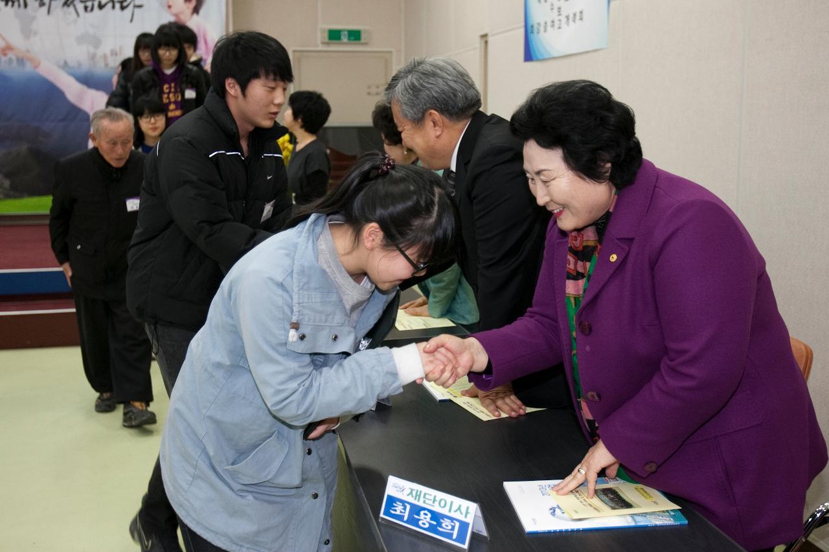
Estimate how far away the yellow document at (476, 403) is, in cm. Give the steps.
Opposite edges: (423, 383), (543, 408)
True size ≈ 31.7 cm
Apparent size = √((543 − 423)² + (408 − 383)²) = 123 px
Focal length ≈ 750 px
Depth = focal length × true size / apparent size = 750 × 31.7 / 123 = 193.3 cm
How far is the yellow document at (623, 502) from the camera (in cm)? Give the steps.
Opposite edges: (551, 492), (680, 508)
True size ≈ 24.2 cm
Apparent size = √((680 − 551)² + (508 − 492)²) = 130 px
Depth = focal length × true size / apparent size = 750 × 24.2 / 130 = 139.6 cm
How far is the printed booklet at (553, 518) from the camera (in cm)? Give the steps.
Opposite edges: (515, 512), (678, 506)
True size ≈ 29.3 cm
Apparent size = √((678 − 515)² + (512 − 506)²) = 163 px
Depth = focal length × true size / apparent size = 750 × 29.3 / 163 = 134.8 cm
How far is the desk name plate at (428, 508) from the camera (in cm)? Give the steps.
Opposite edges: (383, 496), (474, 527)
True size ≈ 16.9 cm
Apparent size = √((474 − 383)² + (527 − 496)²) = 96 px
Depth = focal length × true size / apparent size = 750 × 16.9 / 96 = 132.0 cm
